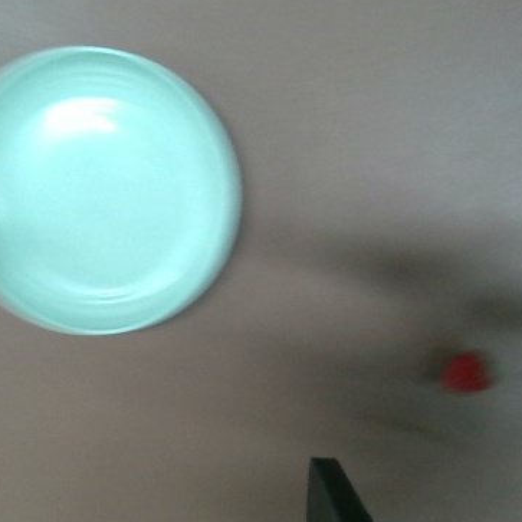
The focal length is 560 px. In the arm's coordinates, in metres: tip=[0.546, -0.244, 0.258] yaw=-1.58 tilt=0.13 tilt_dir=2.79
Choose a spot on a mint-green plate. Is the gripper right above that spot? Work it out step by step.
Mint-green plate: pixel (91, 174)
Spot straight below the gripper: (180, 294)
Error right in the image ≈ -0.063 m
Error up in the image ≈ 0.085 m
Image right, in the arm's axes = (cos(yaw), sin(yaw)) = (cos(-1.58), sin(-1.58)) = (-0.009, -1.000)
Image up, in the arm's axes = (-sin(yaw), cos(yaw)) = (1.000, -0.009)
Move = error right × image right + error up × image up = -0.063 × (-0.009, -1.000) + 0.085 × (1.000, -0.009) = (0.086, 0.062) m
New position = tip + move = (0.546, -0.244) + (0.086, 0.062) = (0.632, -0.182) m
Distance to move = √(0.086² + 0.062²) = 0.106 m
Lined up (within 0.02 m)? 0.106 ≥ 0.02, so no
